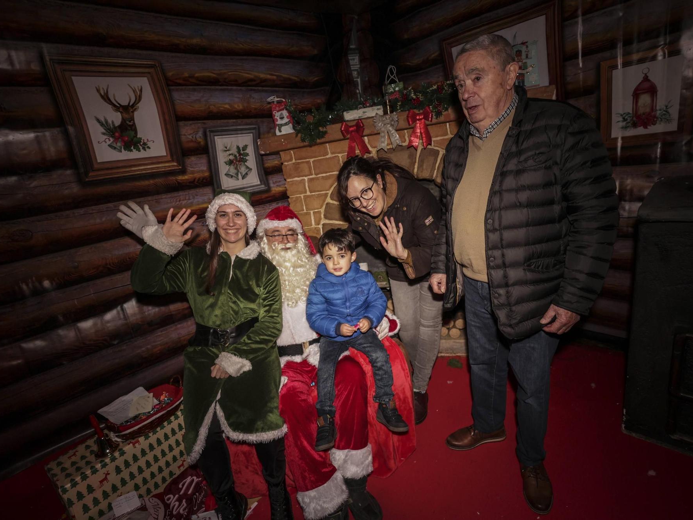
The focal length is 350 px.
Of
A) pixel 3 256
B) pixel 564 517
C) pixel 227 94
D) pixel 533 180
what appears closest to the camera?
pixel 533 180

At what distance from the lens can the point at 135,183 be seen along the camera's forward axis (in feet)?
10.3

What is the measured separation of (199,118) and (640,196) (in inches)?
166

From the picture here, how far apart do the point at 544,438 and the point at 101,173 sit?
410 centimetres

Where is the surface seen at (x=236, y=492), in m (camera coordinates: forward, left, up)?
(2.47, 0.79, -1.67)

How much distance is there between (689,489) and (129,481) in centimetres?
371

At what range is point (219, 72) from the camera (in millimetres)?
3541

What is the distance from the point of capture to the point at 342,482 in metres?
2.33

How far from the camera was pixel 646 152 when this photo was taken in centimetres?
305

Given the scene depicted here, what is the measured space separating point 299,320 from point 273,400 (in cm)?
65

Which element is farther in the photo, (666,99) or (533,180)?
(666,99)

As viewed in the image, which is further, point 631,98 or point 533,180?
point 631,98

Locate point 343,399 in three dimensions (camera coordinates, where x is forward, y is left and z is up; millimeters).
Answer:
(2309, 23, -930)

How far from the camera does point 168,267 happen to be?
2.55 meters

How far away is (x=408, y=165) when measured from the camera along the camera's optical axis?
3662 mm

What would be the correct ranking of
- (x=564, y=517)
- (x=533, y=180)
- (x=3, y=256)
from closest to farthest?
(x=533, y=180)
(x=564, y=517)
(x=3, y=256)

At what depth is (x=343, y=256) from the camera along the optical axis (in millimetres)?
2535

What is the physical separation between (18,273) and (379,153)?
3.42 metres

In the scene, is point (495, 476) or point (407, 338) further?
point (407, 338)

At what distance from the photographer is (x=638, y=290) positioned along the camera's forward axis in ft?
7.77

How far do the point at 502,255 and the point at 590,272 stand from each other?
417 millimetres

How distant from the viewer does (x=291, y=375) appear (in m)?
2.50

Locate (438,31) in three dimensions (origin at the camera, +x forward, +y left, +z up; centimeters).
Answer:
(386, -102, 253)
